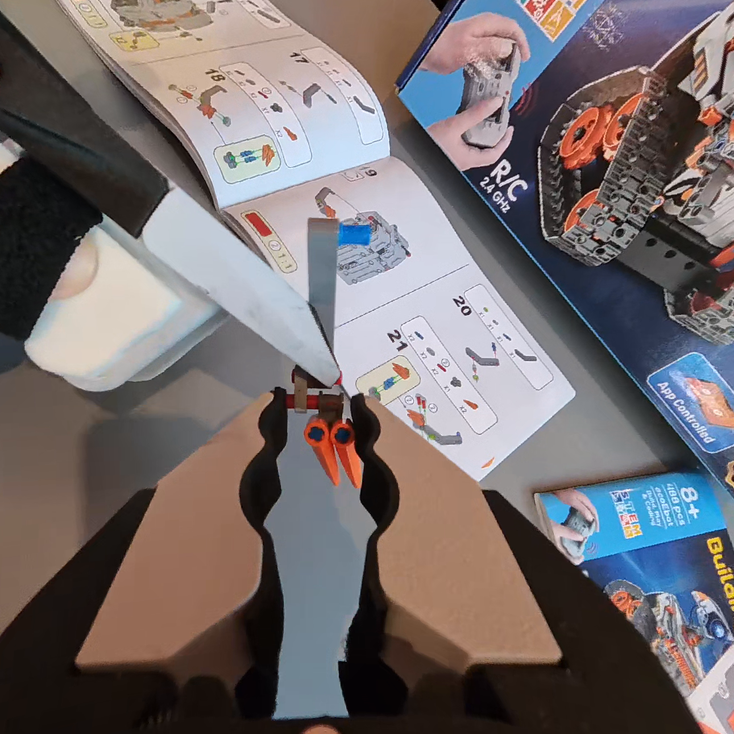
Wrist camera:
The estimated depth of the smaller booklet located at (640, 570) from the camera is 235mm.
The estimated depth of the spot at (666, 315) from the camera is 258mm.
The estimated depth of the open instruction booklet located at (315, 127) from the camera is 272mm.
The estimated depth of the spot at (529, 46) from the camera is 269mm.
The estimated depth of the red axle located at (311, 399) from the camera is 142mm.
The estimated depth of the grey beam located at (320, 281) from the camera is 136mm.
